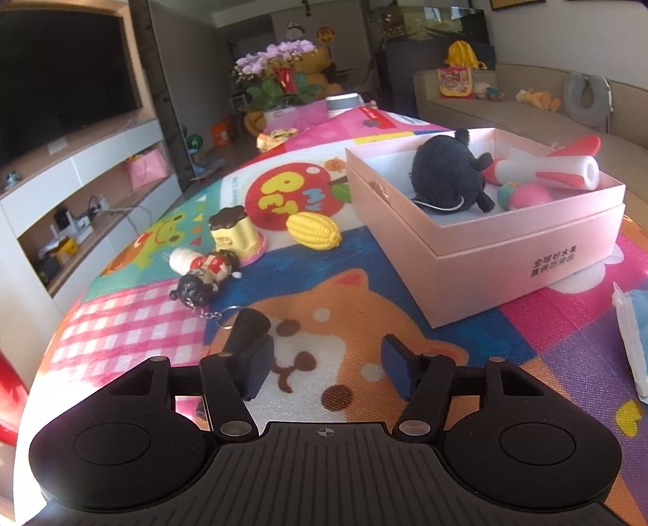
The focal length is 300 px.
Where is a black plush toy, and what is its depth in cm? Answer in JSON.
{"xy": [445, 174], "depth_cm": 24.7}
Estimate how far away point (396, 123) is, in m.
0.46
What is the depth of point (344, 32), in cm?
413.1
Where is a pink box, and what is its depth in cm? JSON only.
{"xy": [506, 251], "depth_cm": 14.8}
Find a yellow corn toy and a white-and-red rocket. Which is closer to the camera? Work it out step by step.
Yellow corn toy: pixel (312, 231), depth: about 25.5 cm
White-and-red rocket: pixel (554, 170), depth: about 20.3 cm
Comparison: 20.3 < 25.5
Closer to the camera: white-and-red rocket
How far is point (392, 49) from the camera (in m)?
1.83
